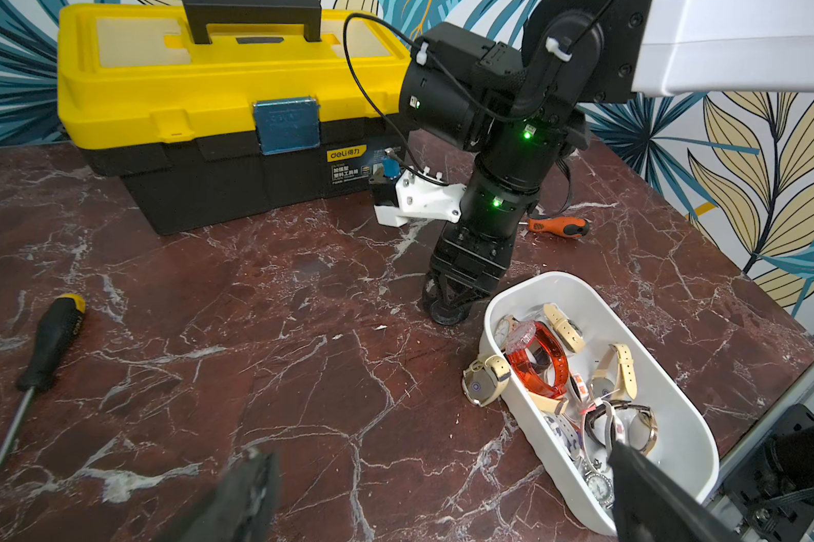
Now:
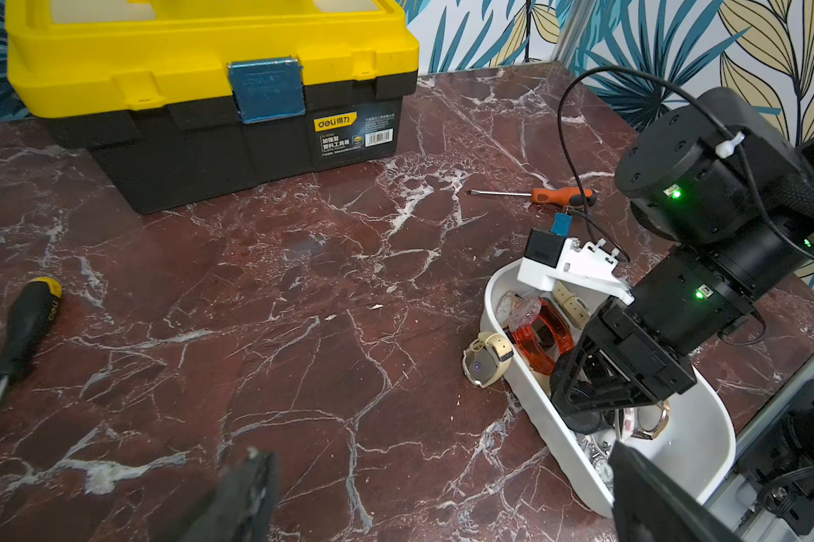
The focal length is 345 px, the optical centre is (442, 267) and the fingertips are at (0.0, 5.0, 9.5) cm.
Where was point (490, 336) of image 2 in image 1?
[489, 357]
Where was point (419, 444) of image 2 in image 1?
[419, 461]
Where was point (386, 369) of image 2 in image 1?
[389, 387]
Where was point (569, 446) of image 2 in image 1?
[563, 464]
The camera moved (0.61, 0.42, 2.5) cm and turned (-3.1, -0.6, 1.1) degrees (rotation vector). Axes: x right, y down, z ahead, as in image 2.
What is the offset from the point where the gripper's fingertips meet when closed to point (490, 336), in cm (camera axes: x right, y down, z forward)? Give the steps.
In image 1: (489, 357)
Lens distortion: small
Without the rotation = (489, 357) rotated by (3.1, 0.6, -1.1) degrees = (494, 337)
Parallax in x = 494 - 490 = 4 px, too small to triangulate
Depth ~ 31.5 cm
Right of the camera ~ 4.4 cm
Down from the camera ~ 5.9 cm
Offset = (right, down, depth) - fingertips = (4.4, 5.9, 31.5) - (0.0, 5.0, 9.5) = (4.4, 0.9, 22.0) cm
Between the fingers? no
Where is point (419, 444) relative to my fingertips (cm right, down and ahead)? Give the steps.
In image 1: (419, 461)
Lens distortion: small
Without the rotation = (419, 461) rotated by (3.1, 0.6, -1.1) degrees = (427, 437)
Parallax in x = 427 - 419 = 8 px, too small to triangulate
Depth ~ 31.9 cm
Right of the camera ~ -2.2 cm
Down from the camera ~ 15.4 cm
Offset = (right, down, depth) - fingertips = (-2.2, 15.4, 31.9) - (0.0, 5.0, 9.5) = (-2.2, 10.4, 22.4) cm
Between the fingers? no
